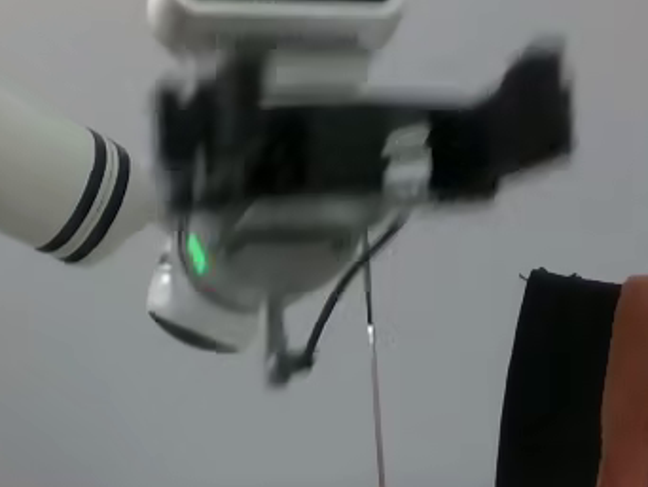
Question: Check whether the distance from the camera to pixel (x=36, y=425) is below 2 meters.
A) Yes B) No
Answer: A

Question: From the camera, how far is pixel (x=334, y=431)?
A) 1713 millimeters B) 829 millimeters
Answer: B

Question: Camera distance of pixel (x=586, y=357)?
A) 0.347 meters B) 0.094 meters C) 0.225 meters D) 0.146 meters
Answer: A

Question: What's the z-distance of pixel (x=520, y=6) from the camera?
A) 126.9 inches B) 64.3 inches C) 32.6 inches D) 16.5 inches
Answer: C

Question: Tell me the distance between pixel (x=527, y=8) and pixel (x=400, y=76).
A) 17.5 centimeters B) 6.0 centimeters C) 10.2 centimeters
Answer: C

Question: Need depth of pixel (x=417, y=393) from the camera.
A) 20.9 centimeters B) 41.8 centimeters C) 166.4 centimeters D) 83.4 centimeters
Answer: D

